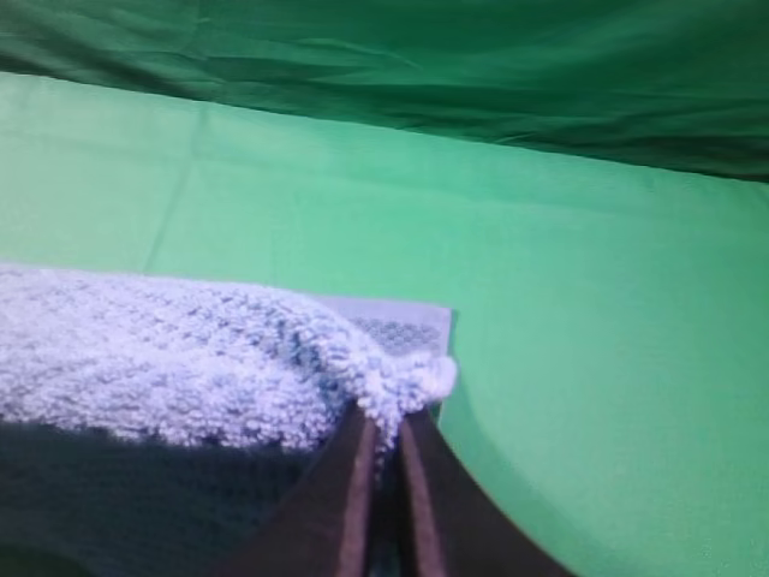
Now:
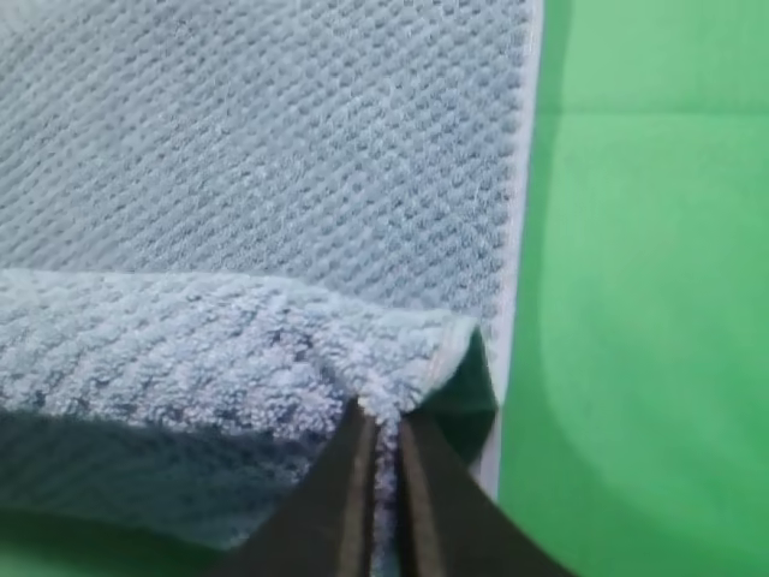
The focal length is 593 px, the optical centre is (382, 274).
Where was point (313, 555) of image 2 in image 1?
on the gripper
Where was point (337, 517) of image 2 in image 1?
on the gripper
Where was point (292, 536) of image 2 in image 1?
on the gripper
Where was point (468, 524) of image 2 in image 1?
on the gripper
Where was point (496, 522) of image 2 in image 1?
on the gripper
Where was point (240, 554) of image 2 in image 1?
on the gripper
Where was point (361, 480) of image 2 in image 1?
on the gripper
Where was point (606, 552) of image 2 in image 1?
out of view
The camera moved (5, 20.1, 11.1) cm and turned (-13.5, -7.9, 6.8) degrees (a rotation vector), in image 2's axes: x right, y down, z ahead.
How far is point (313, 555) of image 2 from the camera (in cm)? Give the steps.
Match in image 1: it moves with the camera, so can't triangulate
Depth ≈ 6.9 cm
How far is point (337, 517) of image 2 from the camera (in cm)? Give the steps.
Match in image 1: it moves with the camera, so can't triangulate
Depth ≈ 7.8 cm
